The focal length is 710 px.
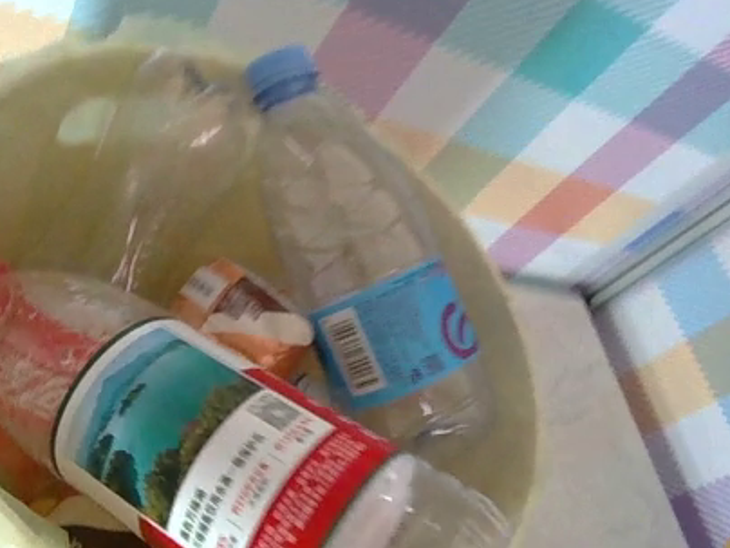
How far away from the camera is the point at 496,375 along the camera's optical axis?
339mm

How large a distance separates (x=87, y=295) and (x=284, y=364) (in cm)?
8.7

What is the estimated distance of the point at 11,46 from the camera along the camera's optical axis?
0.49m

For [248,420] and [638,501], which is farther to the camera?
[638,501]

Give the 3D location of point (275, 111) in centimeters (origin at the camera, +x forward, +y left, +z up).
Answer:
(32.4, 4.1, 7.3)

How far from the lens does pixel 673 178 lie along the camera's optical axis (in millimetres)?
848

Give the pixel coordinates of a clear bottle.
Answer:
[172, 141]

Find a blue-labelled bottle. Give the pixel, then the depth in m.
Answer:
(371, 295), 0.304 m

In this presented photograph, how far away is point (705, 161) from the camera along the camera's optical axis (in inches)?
32.88

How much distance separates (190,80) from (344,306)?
4.78 inches

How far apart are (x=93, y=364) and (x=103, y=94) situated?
154 mm

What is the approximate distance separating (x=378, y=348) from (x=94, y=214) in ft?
0.48

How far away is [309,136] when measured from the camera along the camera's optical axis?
0.32m

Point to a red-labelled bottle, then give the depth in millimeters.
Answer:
(235, 498), 181 millimeters

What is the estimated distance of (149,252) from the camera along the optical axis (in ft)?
1.02

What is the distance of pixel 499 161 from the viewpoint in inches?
28.98

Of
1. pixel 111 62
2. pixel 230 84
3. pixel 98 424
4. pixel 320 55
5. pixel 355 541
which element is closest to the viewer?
pixel 355 541

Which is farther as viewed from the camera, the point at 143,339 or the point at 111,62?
the point at 111,62

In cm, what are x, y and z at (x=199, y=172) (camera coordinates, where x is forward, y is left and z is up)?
(32.4, 7.5, 4.6)

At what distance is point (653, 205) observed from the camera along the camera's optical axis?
35.08 inches
